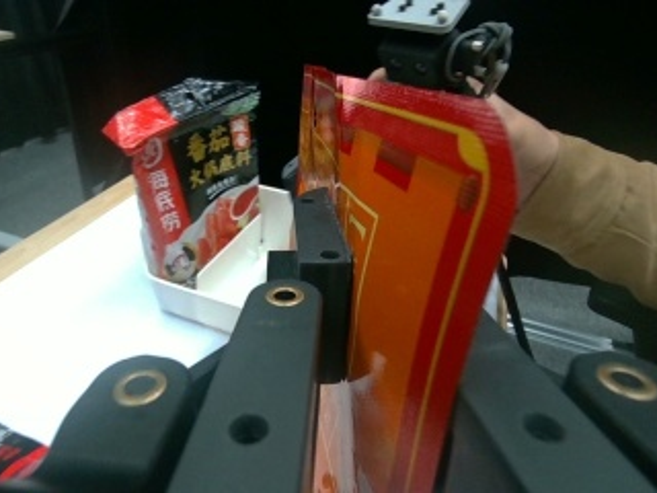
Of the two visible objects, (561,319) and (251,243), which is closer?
(251,243)

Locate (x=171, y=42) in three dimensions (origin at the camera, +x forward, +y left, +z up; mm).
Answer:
(1156, 418, 542)

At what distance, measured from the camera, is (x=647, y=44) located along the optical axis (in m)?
0.70

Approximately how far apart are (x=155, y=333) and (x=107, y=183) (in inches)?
51.11

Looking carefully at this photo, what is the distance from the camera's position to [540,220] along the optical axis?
13.86 inches

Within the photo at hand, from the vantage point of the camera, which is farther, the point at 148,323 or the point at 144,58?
the point at 144,58

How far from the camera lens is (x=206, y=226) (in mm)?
429

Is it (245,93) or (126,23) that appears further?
(126,23)

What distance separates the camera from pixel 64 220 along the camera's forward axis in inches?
23.29

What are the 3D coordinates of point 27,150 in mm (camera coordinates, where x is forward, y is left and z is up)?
(2261, 1595, 506)

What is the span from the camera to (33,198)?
73.48 inches

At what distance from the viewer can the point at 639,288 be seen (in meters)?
0.37

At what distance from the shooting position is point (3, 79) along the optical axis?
2023mm

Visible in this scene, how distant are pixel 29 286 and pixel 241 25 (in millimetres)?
783

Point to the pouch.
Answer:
[413,247]

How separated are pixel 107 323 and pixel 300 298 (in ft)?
1.35

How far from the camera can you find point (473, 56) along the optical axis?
27.4 cm

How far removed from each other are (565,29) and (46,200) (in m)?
1.97
